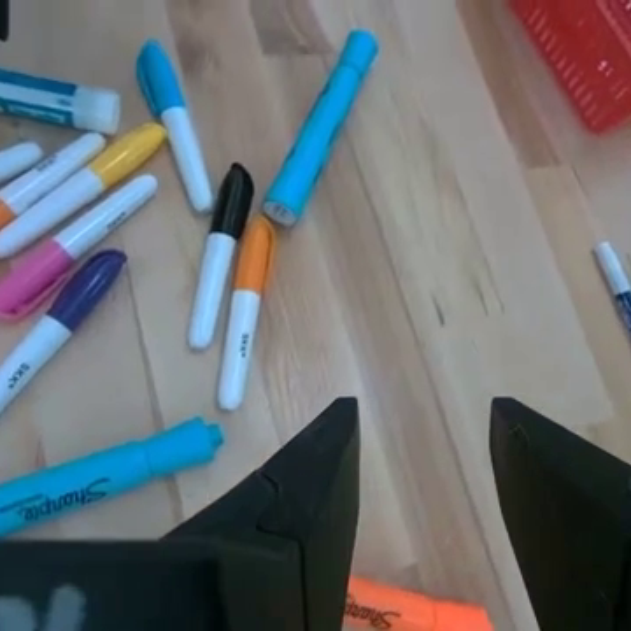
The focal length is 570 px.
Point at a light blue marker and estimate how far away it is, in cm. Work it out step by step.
Pixel: (35, 498)
Edges: (25, 478), (39, 521)
Size in the image = √((39 − 25)² + (521 − 478)²) = 45 px
True size ≈ 1.6 cm
Distance = focal length × true size ÷ size in the image = 570 × 1.6 ÷ 45 = 20.3 cm
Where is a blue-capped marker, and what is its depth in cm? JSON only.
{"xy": [81, 295], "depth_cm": 22.5}
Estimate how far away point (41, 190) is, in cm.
23.4
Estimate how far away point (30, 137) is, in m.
0.248
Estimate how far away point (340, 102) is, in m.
0.286
